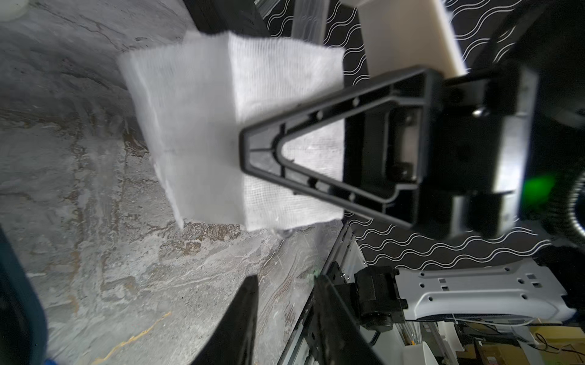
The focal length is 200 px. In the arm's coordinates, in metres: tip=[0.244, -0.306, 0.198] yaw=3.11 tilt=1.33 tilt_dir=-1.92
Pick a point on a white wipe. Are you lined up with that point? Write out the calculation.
White wipe: at (212, 84)
Where the gripper would land if it went straight down: (125, 323)
Error right in the image ≈ -0.071 m (measured parallel to the ground, though from here the point appears right of the landing spot)
Error up in the image ≈ 0.051 m
Image right, in the arm's axes = (cos(yaw), sin(yaw)) = (cos(3.11), sin(3.11)) = (-1.000, 0.032)
Image up, in the arm's axes = (-sin(yaw), cos(yaw)) = (-0.032, -1.000)
Move = error right × image right + error up × image up = -0.071 × (-1.000, 0.032) + 0.051 × (-0.032, -1.000) = (0.069, -0.053) m
New position = tip + move = (0.244, -0.306) + (0.069, -0.053) = (0.313, -0.359) m
Distance to move = √(0.069² + (-0.053)²) = 0.087 m
Lined up (within 0.02 m)? 0.087 ≥ 0.02, so no
